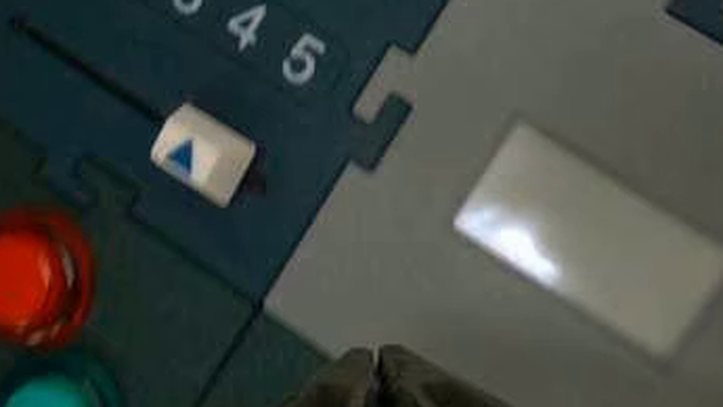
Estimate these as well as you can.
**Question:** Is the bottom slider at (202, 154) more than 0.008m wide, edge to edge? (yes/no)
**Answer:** Yes.

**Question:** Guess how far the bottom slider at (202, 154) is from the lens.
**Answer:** 0.179m.

